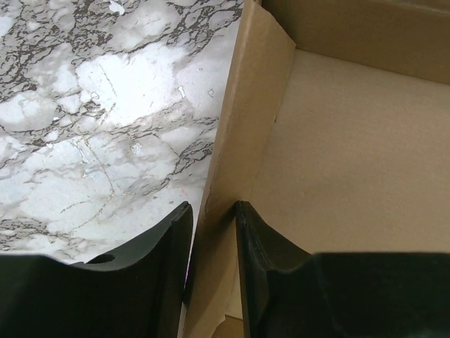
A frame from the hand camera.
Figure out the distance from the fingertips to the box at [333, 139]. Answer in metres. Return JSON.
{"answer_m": 0.079}

